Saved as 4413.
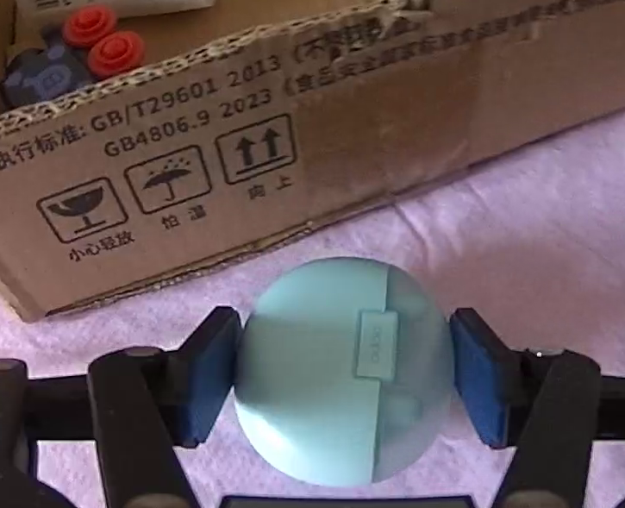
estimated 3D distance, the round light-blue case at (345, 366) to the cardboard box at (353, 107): 69 mm.
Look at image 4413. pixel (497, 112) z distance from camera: 188 mm.
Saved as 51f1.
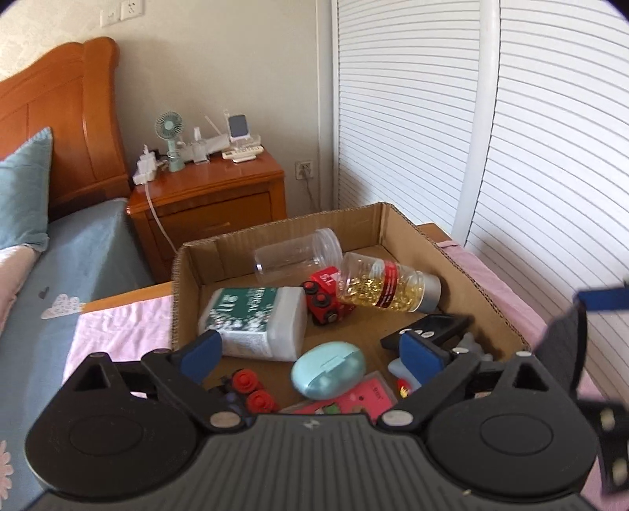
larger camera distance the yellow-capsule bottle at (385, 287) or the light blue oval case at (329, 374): The yellow-capsule bottle.
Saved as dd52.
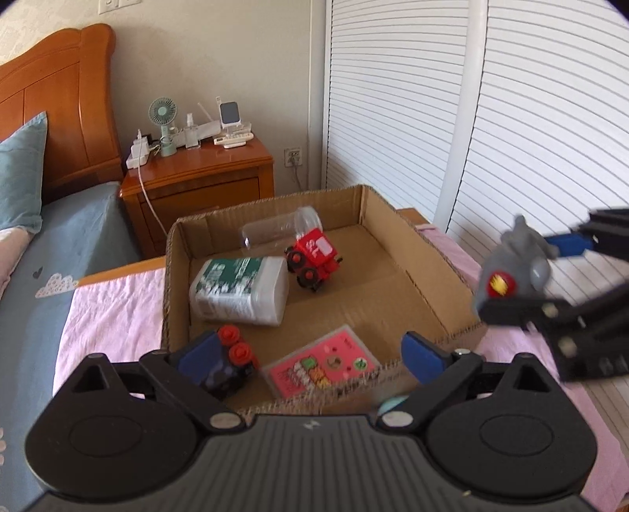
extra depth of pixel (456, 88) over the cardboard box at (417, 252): 209 mm.
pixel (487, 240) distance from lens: 537 mm.
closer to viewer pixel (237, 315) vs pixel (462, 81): Pixel (237, 315).
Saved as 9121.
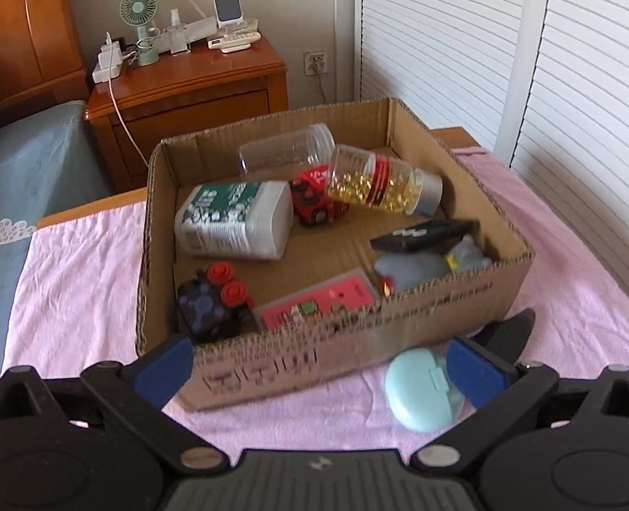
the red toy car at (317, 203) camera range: 336 mm.
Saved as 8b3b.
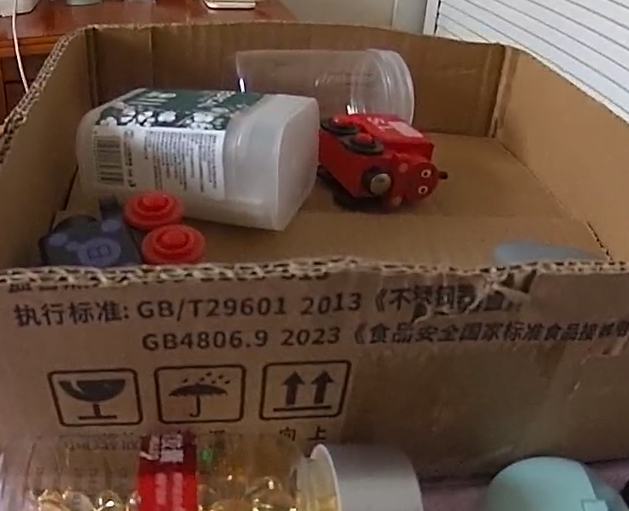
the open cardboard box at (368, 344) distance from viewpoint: 140 mm.
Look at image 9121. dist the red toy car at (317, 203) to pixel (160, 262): 136 mm.
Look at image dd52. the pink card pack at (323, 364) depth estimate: 233 mm.
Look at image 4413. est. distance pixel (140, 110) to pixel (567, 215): 138 mm.
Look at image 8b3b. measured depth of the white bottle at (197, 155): 225 mm.
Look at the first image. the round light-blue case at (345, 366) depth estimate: 135 mm.
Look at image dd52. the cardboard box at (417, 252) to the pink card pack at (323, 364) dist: 153 mm.
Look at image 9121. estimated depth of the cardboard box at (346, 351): 242 mm.
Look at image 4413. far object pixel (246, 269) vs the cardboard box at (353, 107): Pixel (246, 269).
